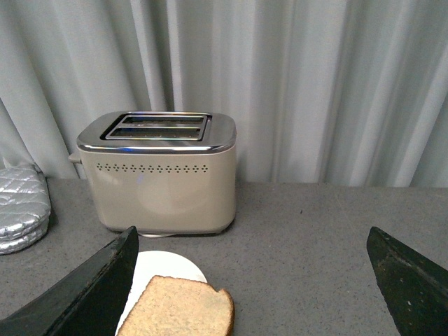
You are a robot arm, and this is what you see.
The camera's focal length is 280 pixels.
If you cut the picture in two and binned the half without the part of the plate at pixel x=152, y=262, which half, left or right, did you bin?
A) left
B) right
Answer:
B
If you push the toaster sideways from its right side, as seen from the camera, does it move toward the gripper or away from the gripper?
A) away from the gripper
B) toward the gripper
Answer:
A
